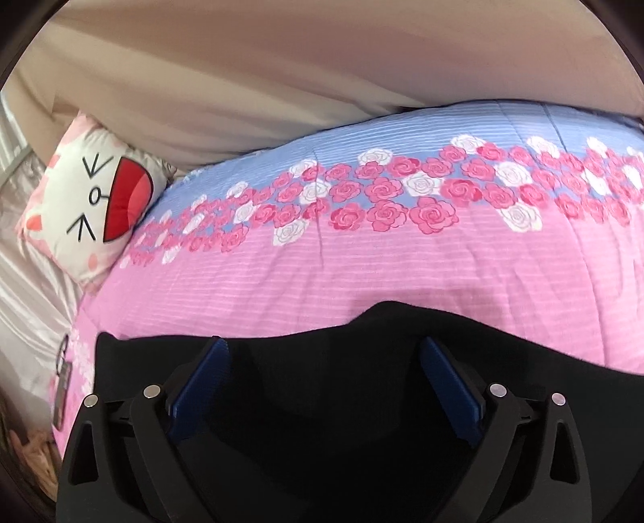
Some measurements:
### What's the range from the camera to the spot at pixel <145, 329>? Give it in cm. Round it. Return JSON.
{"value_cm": 23}

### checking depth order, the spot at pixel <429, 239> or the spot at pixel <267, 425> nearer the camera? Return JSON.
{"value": "spot at pixel <267, 425>"}

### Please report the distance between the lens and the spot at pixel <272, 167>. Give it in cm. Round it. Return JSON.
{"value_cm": 32}

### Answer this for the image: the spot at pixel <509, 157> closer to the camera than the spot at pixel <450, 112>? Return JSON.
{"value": true}

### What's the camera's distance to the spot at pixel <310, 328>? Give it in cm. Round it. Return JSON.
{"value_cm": 15}

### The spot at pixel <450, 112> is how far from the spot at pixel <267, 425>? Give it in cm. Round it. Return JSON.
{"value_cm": 35}

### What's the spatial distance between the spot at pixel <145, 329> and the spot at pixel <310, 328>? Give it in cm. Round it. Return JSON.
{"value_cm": 21}

